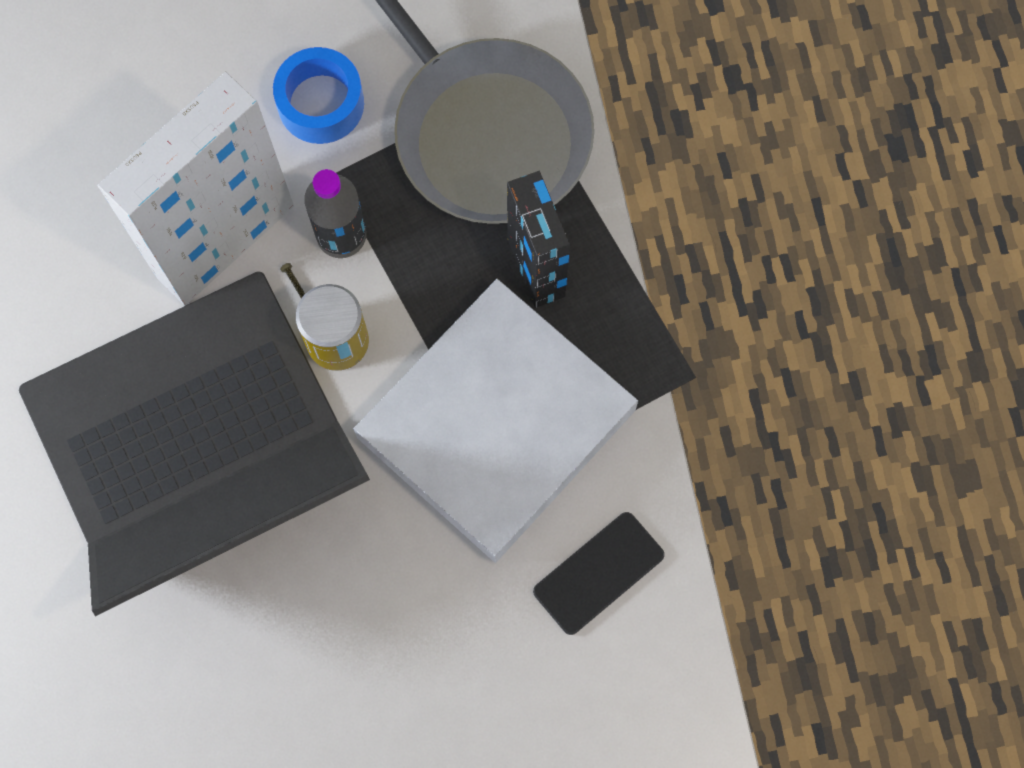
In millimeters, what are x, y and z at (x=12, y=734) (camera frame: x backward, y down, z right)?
(-1896, 392, -559)

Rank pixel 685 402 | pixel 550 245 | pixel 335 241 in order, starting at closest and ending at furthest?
pixel 550 245 → pixel 335 241 → pixel 685 402

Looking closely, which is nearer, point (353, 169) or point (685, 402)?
point (353, 169)

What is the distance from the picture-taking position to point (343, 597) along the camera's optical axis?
6.349 feet

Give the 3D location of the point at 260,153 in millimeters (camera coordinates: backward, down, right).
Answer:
(-1866, -254, -277)

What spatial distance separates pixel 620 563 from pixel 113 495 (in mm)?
588

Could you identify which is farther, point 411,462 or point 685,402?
point 685,402

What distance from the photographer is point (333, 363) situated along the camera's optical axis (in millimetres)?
1969

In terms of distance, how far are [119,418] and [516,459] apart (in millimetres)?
468

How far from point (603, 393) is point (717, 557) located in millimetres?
921

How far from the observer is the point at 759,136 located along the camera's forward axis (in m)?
2.981

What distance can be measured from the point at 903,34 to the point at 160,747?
1885 millimetres

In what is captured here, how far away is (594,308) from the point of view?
202.2 centimetres

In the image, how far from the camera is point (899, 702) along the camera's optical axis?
8.952 feet

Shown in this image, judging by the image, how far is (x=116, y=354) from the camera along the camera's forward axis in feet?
6.553

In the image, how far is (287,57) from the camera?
2.108 m

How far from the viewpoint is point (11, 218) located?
2.054 meters

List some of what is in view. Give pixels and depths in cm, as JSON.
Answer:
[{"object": "bottle", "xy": [335, 214], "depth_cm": 191.4}]
